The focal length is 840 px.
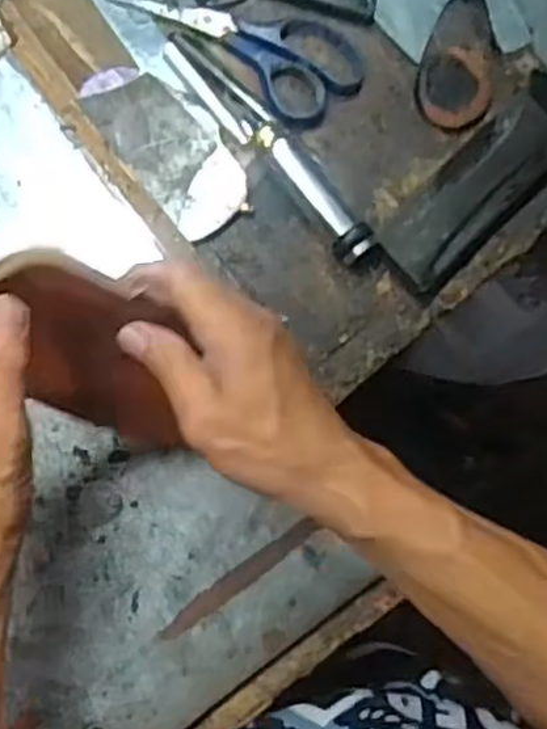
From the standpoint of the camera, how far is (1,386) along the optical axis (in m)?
0.349

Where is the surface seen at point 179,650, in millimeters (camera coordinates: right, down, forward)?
(-55, 166, 473)

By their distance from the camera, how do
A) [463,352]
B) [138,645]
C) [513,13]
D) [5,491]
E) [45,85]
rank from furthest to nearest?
[463,352] → [513,13] → [45,85] → [138,645] → [5,491]

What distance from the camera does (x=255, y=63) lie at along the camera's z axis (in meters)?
0.580

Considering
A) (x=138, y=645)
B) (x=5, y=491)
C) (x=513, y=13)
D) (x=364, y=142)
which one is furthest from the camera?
(x=513, y=13)

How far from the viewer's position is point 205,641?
1.559 feet

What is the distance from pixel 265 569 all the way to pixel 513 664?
0.151m

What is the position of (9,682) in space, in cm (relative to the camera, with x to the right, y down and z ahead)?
(-15.0, 18.2, 45.3)

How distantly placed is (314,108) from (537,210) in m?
0.170

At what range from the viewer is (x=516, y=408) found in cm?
161.2

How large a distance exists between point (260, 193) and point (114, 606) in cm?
28.2

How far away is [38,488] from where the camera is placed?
18.97 inches

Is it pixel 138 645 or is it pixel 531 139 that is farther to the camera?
pixel 531 139

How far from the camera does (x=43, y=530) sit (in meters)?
0.478

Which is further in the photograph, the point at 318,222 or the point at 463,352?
the point at 463,352

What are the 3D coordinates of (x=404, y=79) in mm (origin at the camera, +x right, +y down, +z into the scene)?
(86, -193, 604)

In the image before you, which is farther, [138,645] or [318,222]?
[318,222]

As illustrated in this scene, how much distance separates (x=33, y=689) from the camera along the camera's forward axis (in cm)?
45.5

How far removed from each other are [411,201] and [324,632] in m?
0.287

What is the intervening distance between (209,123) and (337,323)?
157mm

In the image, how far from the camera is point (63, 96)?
53.2 centimetres

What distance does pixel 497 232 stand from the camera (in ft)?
2.009

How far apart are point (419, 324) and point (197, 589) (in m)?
0.234
